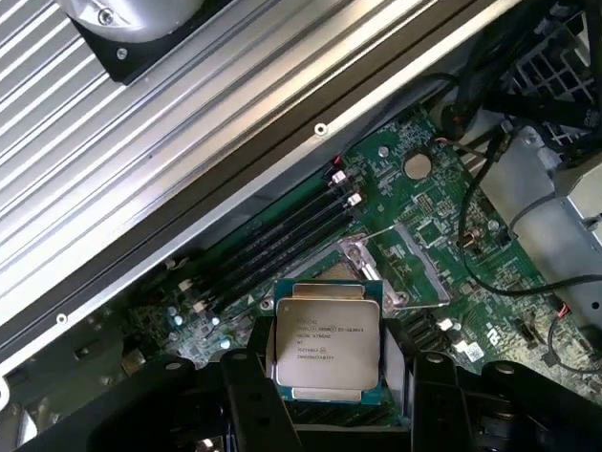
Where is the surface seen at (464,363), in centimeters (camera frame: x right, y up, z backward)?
(12.9, -10.8, -29.3)

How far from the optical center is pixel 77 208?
1.132 ft

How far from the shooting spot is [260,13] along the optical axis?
32.1 centimetres

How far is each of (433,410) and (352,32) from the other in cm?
31.0

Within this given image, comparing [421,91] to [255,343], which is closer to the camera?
[255,343]

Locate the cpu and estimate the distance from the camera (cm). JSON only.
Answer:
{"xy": [326, 345], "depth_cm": 13.7}

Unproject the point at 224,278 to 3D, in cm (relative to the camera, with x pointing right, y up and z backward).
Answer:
(-6.3, -4.3, -30.7)

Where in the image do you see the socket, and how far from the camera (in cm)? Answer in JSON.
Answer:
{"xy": [340, 272], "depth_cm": 29.5}

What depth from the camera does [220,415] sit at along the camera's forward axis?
9.7 cm

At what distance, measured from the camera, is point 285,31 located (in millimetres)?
319

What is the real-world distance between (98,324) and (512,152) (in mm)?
333

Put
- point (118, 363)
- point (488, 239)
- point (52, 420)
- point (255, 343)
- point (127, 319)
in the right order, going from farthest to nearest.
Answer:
point (127, 319) → point (488, 239) → point (118, 363) → point (52, 420) → point (255, 343)

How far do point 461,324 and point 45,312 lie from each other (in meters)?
0.273

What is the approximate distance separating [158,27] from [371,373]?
31.2 cm

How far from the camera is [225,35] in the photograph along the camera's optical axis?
0.325m

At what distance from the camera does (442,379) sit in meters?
0.090

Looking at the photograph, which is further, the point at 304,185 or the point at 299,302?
the point at 304,185

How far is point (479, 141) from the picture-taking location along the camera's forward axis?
11.88 inches

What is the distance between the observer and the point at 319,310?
13.9 cm
